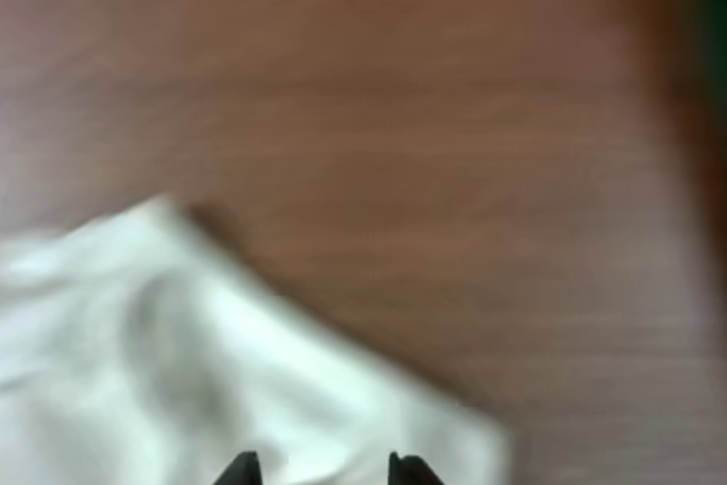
The side-to-side move that centers the gripper on the cream garment at (x=40, y=378) is 8.8 cm left.
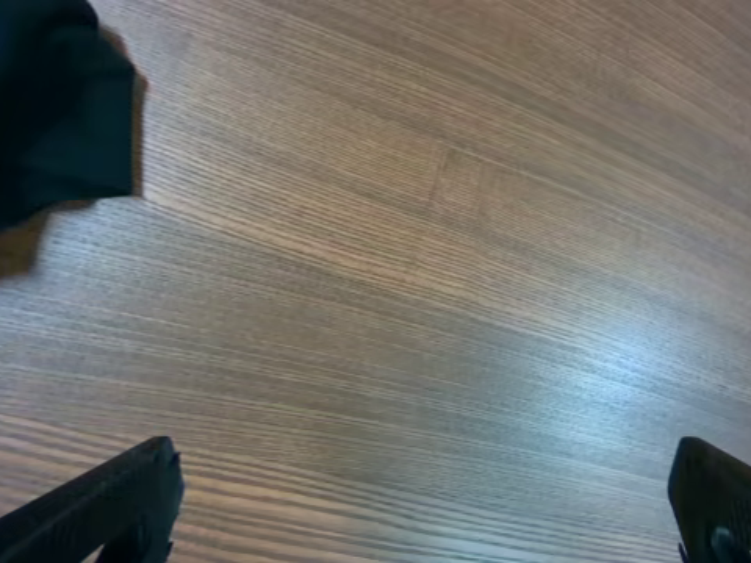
The side-to-side move that centers the gripper on the garment at (x=30, y=91) is 17.2 cm left.
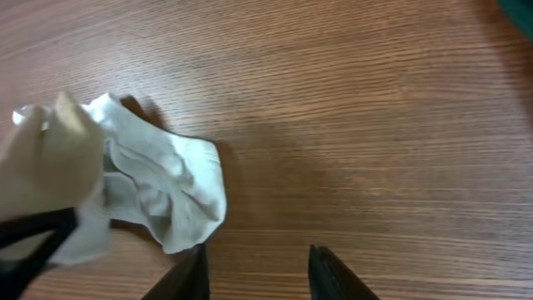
The side-to-side move that centers the gripper on the cream-white garment at (x=161, y=193) is 9.3 cm left.
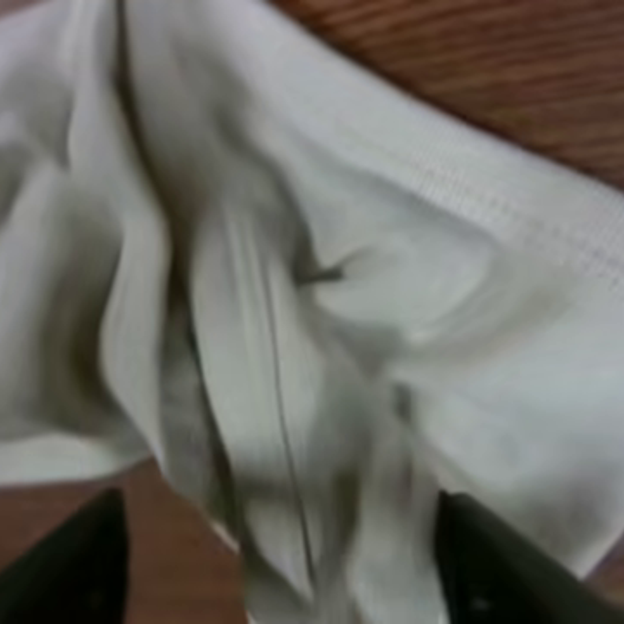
The side-to-side move that centers the gripper on the cream garment at (x=129, y=243) is 3.4 cm left.
